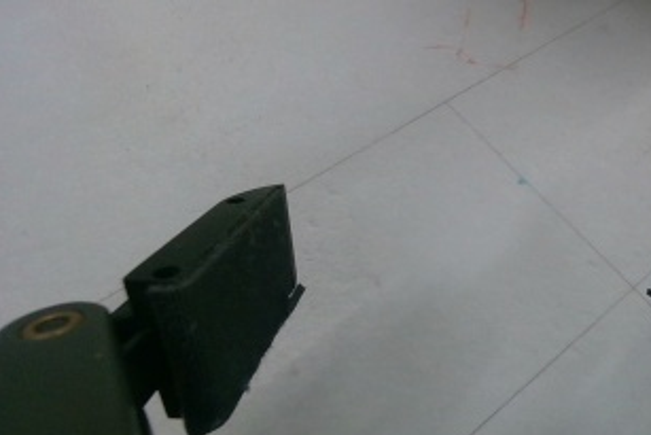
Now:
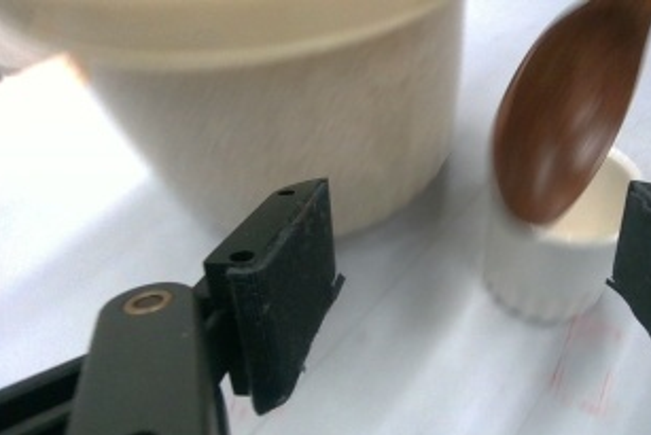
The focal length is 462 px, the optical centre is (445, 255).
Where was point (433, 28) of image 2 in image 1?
out of view
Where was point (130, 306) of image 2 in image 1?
on the gripper
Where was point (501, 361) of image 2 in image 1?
out of view
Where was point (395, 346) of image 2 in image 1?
[637, 46]
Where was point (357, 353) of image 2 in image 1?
[593, 41]
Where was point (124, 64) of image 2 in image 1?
out of view
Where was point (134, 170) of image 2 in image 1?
out of view
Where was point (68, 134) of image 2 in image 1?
out of view
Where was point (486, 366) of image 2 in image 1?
out of view
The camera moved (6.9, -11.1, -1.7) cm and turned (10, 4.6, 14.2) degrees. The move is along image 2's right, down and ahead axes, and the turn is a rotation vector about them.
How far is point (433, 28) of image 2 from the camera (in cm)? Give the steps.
Match in image 1: out of view, so can't triangulate
Depth by eye ≈ 18.0 cm
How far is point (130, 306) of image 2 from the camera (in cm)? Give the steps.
Match in image 1: it moves with the camera, so can't triangulate
Depth by eye ≈ 7.3 cm
